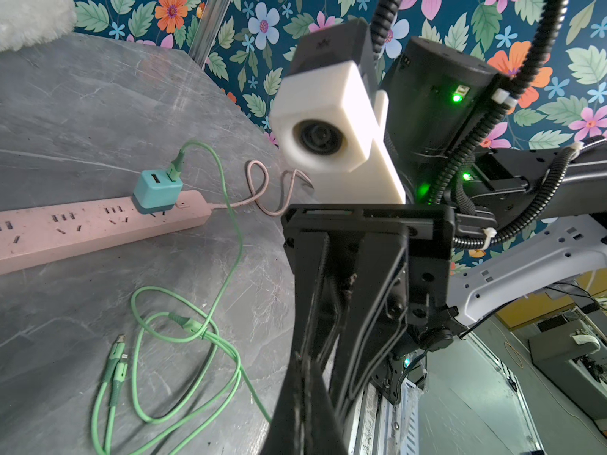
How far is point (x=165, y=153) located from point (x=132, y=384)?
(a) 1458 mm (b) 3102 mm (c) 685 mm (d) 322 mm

(d)

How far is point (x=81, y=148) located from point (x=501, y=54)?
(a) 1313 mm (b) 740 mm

(b)

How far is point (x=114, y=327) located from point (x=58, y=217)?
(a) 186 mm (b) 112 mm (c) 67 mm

(b)

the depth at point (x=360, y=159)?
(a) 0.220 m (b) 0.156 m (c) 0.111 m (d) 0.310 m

(c)

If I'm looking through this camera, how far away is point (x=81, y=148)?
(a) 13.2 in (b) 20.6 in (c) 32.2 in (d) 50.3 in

(a)

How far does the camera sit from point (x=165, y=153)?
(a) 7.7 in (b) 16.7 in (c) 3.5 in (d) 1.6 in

(b)

